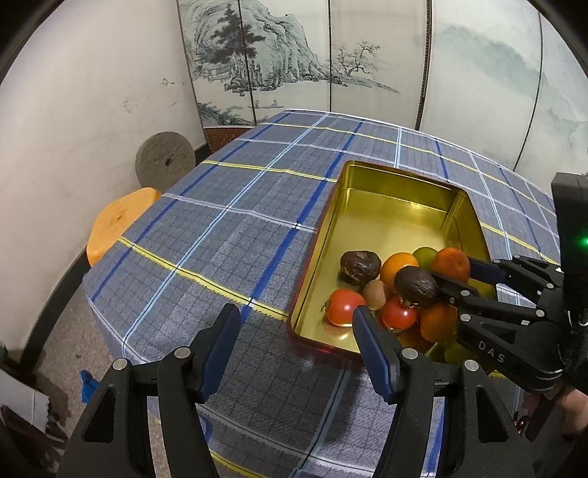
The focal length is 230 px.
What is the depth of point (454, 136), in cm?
66.1
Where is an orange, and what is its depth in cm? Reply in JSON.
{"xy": [450, 263], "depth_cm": 15.6}
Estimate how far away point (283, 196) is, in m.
0.308
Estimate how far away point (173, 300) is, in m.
0.208
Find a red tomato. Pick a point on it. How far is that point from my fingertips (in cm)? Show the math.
Where the fingertips would meet: at (294, 307), depth ~ 13.1 cm
Red tomato: at (341, 302), depth ~ 17.1 cm
Forward = object depth - fingertip depth = 17.1 - 13.1 = 4.0 cm
Right of the fingertips ~ 3.8 cm
Down from the fingertips ~ 0.8 cm
Distance = sqrt(forward**2 + right**2 + down**2) = sqrt(4.0**2 + 3.8**2 + 0.8**2) = 5.6 cm
